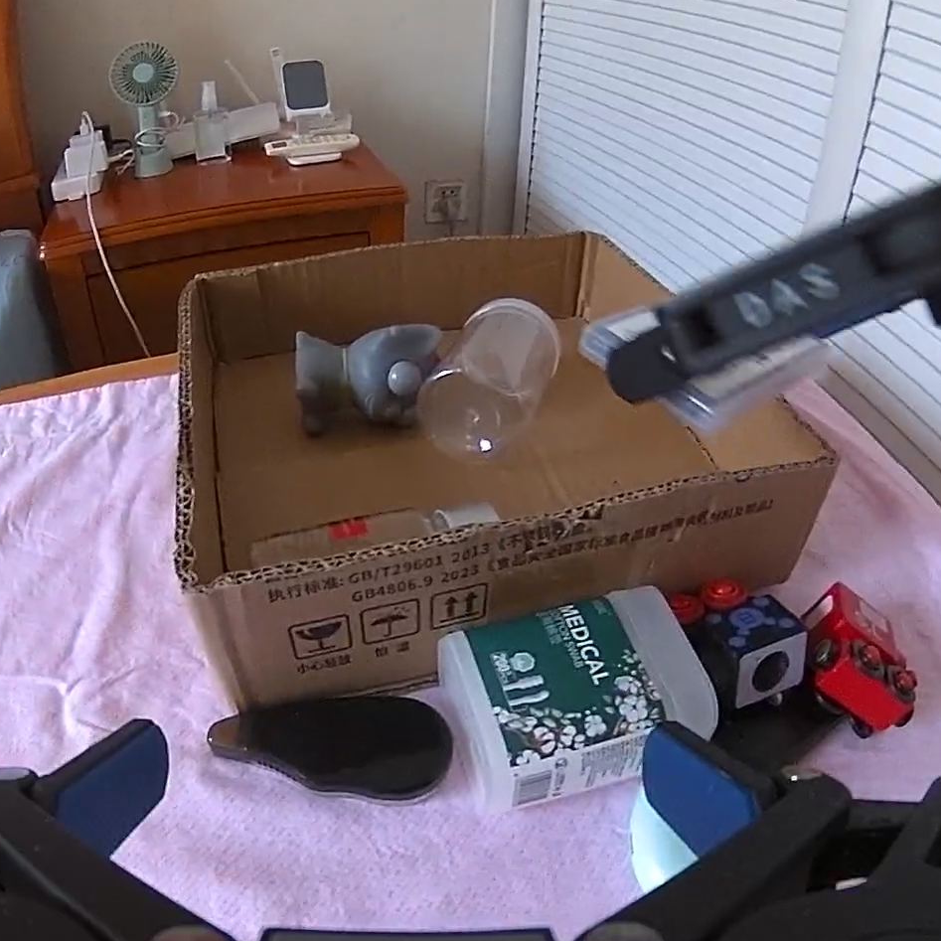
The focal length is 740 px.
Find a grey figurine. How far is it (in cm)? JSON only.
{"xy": [373, 376], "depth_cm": 34.7}
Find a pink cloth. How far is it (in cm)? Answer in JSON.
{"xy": [47, 627], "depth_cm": 30.2}
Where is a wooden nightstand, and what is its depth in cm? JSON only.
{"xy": [251, 210], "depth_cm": 83.9}
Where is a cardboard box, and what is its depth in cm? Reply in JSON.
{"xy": [615, 519], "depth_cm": 24.5}
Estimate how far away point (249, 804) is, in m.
0.249
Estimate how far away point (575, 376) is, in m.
0.412
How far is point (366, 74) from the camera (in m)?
1.090
